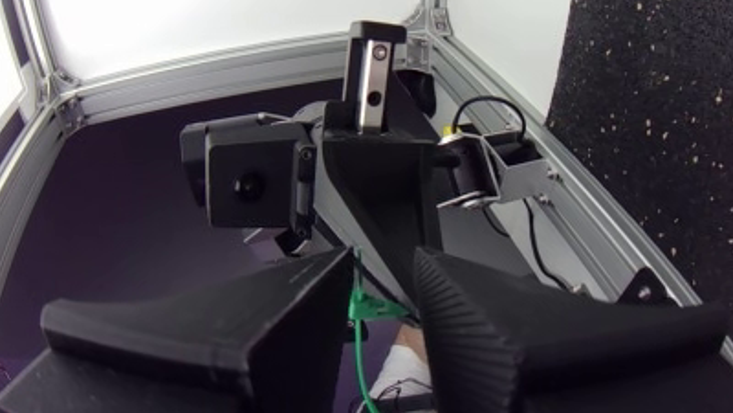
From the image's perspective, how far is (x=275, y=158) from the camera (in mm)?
198

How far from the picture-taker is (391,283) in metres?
0.127

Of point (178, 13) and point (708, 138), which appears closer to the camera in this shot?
point (708, 138)

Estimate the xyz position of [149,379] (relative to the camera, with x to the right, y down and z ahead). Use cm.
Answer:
(-2.4, 2.0, 4.0)

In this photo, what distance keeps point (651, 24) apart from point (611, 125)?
117 millimetres

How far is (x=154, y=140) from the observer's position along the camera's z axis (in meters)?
1.640

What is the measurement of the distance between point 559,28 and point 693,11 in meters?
0.203

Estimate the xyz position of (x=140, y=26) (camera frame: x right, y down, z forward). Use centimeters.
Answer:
(-41.5, -30.6, 61.9)

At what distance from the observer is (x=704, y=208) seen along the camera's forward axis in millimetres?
263

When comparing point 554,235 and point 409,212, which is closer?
point 409,212

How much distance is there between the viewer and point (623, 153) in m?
0.352

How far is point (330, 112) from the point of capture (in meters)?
0.178

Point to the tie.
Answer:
(363, 318)

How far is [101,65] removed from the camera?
2.102 feet

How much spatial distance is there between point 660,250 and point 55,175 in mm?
2098

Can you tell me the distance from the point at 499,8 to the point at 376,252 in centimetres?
53.4

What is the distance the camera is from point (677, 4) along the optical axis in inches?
9.26

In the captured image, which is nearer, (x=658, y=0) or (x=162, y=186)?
(x=658, y=0)
